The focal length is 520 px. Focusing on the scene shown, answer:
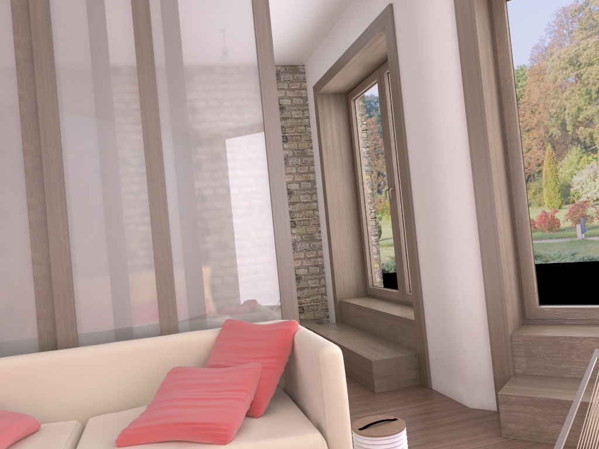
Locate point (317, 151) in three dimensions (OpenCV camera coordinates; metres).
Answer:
(0.21, -0.85, 5.99)

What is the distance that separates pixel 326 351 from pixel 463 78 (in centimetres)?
208

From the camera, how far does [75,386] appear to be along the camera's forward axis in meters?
2.53

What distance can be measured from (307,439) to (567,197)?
2341mm

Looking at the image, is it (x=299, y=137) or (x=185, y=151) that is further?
(x=299, y=137)

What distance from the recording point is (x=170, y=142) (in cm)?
296

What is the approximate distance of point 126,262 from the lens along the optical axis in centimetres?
291

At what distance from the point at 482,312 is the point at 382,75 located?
257 cm

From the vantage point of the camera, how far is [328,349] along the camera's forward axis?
206 cm

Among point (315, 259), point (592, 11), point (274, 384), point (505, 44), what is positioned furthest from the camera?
point (315, 259)

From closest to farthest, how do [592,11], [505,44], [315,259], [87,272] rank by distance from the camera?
1. [87,272]
2. [592,11]
3. [505,44]
4. [315,259]

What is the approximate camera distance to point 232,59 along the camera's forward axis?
3.08 metres

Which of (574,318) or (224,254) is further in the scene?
(574,318)

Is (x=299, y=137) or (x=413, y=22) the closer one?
(x=413, y=22)

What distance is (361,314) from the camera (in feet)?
16.6

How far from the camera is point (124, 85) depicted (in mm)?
2959

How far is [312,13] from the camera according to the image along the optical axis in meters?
4.78

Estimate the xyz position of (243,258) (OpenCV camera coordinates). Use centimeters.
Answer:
(-33, 20, 303)

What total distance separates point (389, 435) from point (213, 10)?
2.49 metres

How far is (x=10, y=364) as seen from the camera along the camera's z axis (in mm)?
2468

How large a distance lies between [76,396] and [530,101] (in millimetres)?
3204

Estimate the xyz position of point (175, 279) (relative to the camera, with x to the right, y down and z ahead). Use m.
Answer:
(-0.70, 0.31, 2.93)

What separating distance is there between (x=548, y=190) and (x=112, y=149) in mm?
2714
